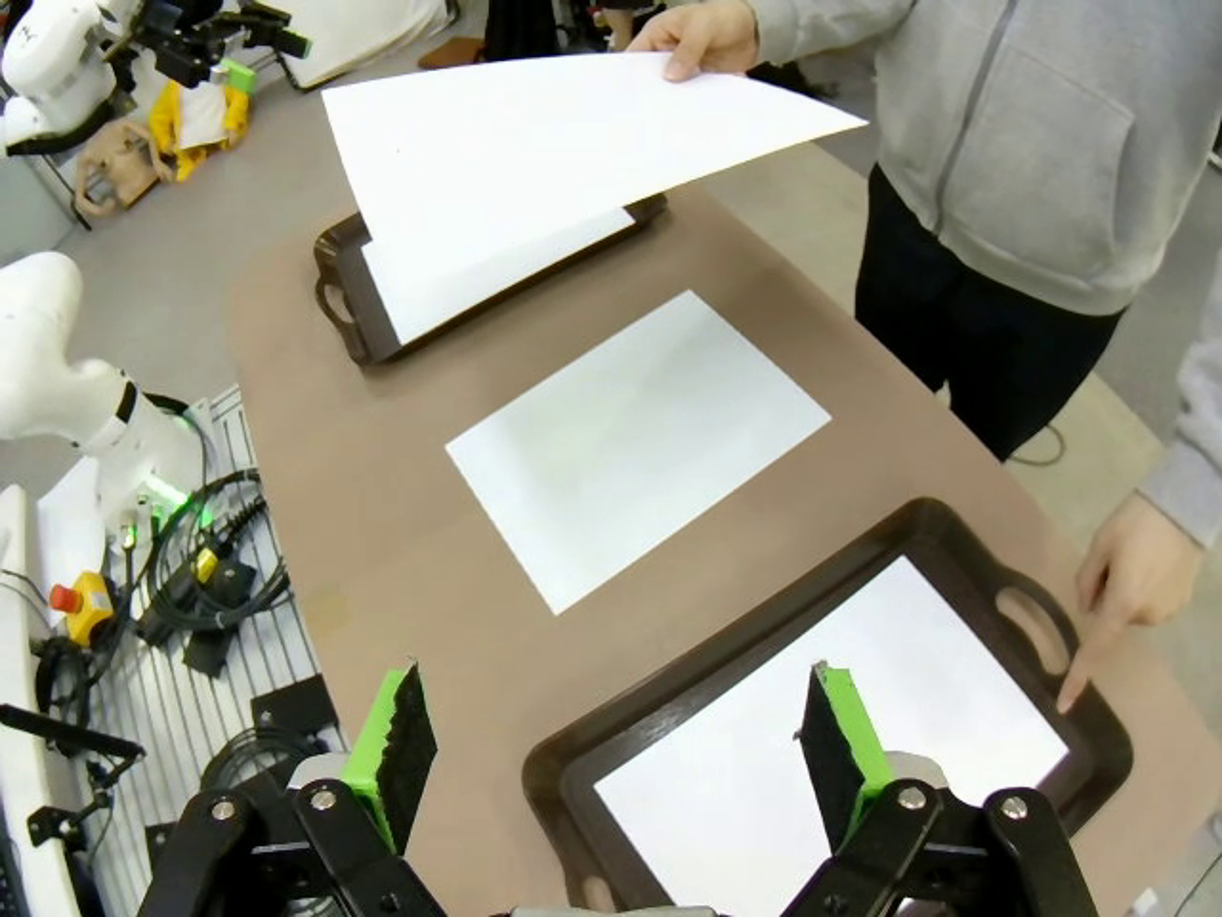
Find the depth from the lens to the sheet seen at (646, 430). 24.5 inches
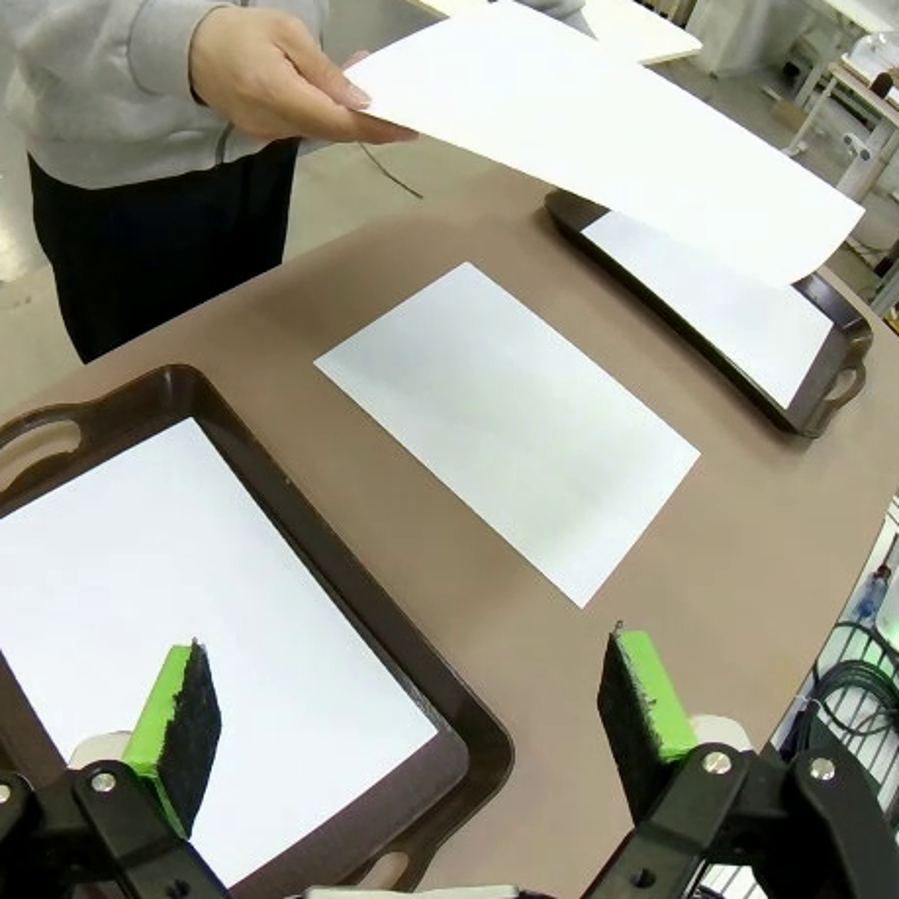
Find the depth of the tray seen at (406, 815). 16.1 inches
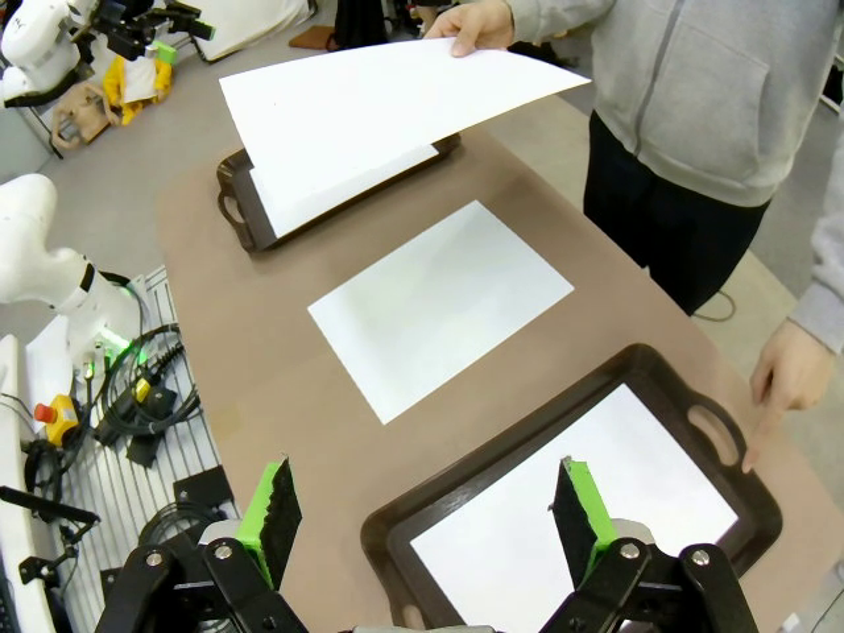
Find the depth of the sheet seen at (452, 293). 24.5 inches
